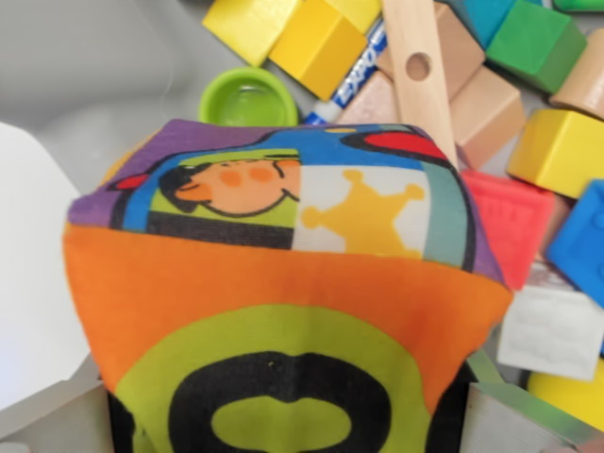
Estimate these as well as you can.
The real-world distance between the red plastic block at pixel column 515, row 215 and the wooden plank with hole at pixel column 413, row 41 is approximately 0.109 m.
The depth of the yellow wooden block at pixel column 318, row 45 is 0.259 m.
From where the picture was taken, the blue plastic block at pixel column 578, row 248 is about 0.278 m away.
